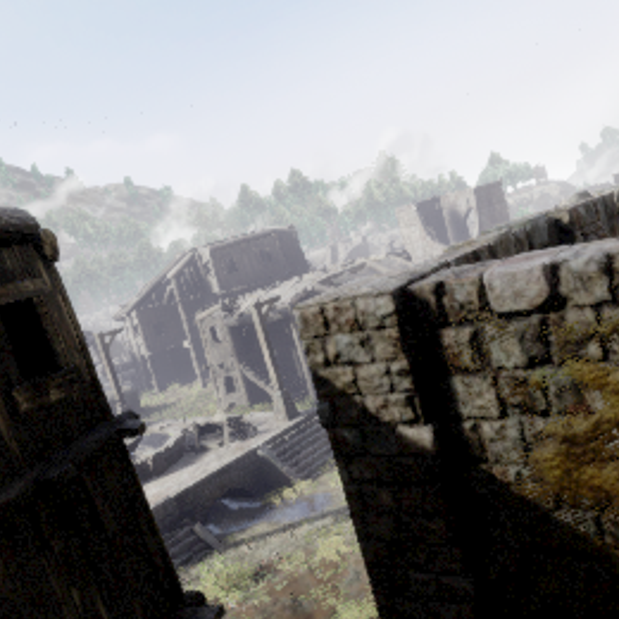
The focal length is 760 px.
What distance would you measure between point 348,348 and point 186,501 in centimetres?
1805

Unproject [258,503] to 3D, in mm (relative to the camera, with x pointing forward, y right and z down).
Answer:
(25837, -1719, 6660)

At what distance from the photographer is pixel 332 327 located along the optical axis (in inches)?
306

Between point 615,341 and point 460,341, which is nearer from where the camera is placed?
point 615,341

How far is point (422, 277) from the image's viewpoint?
769 cm

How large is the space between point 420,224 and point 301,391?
21655 millimetres

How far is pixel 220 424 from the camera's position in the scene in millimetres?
28541

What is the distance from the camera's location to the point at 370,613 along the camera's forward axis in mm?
17662

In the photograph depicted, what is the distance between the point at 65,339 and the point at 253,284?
40246mm

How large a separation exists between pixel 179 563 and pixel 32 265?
48.7 ft

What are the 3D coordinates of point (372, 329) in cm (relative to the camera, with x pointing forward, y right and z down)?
(745, 63, 21)

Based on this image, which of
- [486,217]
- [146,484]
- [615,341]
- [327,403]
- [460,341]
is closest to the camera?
[615,341]

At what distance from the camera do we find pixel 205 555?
73.9ft

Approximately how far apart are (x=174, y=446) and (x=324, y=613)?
449 inches

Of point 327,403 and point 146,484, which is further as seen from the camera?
point 146,484

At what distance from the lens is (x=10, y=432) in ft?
27.4

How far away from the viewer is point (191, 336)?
50728 mm

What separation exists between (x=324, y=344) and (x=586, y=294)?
8.95 feet

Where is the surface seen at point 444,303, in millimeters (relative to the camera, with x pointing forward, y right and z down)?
(7203, 1289, -48)

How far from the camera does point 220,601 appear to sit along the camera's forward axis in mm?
19142

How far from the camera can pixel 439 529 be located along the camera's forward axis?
7562 mm

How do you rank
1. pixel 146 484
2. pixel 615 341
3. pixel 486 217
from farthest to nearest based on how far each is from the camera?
pixel 486 217 > pixel 146 484 > pixel 615 341

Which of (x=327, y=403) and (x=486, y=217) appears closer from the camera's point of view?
(x=327, y=403)
